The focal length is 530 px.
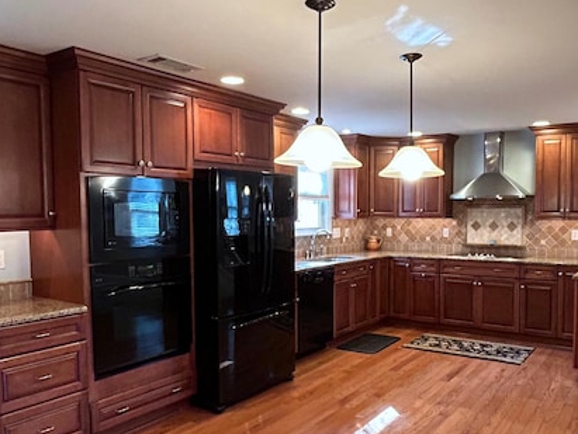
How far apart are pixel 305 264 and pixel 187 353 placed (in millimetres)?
1752

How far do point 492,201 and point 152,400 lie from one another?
4.44 metres

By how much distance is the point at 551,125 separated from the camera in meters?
5.51

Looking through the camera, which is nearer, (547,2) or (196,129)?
(547,2)

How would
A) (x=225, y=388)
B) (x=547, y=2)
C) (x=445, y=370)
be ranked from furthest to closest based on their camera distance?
(x=445, y=370), (x=225, y=388), (x=547, y=2)

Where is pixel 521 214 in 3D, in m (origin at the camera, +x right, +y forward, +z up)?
(2.69, 5.94, 0.03)

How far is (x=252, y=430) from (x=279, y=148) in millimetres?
2703

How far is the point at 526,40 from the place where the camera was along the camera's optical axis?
282cm

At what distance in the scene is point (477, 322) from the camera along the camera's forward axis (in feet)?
18.6

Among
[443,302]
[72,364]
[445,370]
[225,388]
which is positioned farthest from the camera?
[443,302]

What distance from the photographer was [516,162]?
19.4ft

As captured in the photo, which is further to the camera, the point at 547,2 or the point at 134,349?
the point at 134,349

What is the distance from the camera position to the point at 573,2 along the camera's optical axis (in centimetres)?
230

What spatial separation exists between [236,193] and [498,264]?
3208 millimetres

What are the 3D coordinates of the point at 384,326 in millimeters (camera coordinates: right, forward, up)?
(1156, 6234, -1322)

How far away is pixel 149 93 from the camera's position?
3550 mm

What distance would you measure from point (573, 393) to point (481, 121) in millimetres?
2797

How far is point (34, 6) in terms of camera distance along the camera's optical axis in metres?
2.50

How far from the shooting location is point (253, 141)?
4293 mm

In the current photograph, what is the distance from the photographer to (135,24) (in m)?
2.71

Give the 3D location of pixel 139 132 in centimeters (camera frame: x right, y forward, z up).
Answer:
(-94, 347, 53)

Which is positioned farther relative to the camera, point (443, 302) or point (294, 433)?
point (443, 302)

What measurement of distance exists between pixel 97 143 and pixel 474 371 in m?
3.50
